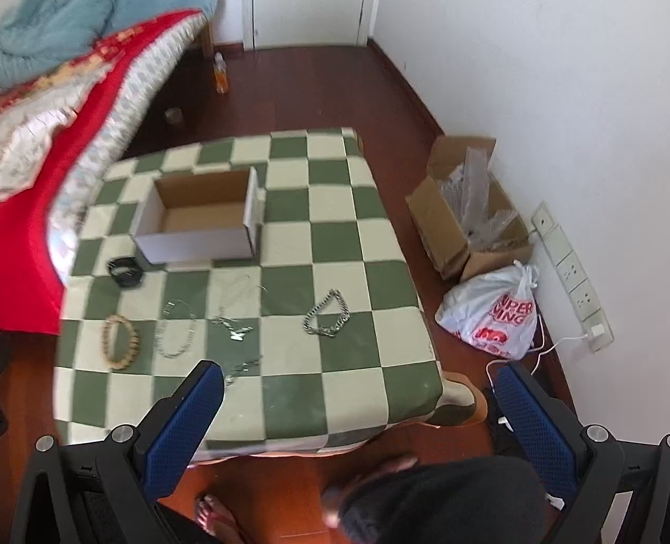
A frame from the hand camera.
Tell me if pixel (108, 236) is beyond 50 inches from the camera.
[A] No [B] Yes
[A] No

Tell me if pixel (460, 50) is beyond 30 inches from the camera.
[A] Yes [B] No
[A] Yes

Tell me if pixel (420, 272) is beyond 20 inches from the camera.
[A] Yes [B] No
[A] Yes

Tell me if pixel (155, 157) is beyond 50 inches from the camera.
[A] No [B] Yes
[A] No

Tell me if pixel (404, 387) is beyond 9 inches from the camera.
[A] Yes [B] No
[A] Yes

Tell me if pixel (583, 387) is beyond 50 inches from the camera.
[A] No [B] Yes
[A] No

